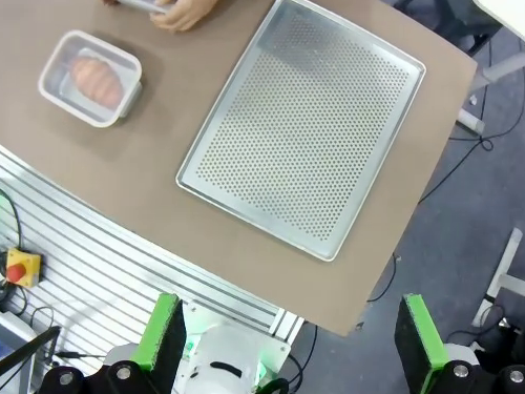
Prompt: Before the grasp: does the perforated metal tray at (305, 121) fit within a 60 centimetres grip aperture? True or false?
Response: true

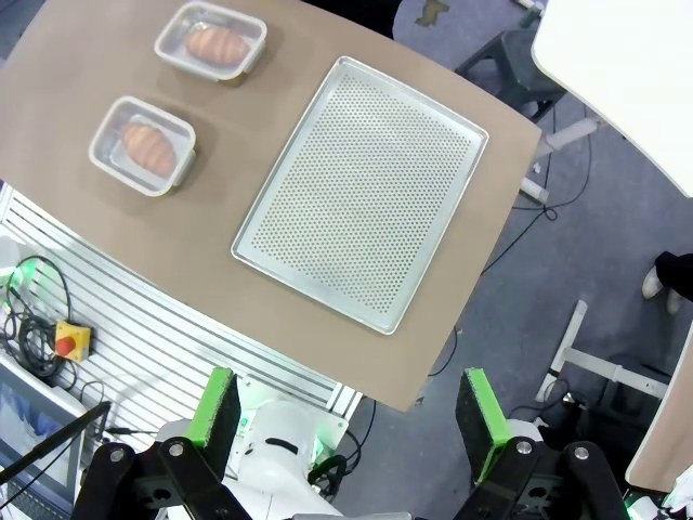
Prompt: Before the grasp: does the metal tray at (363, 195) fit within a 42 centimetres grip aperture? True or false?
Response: true

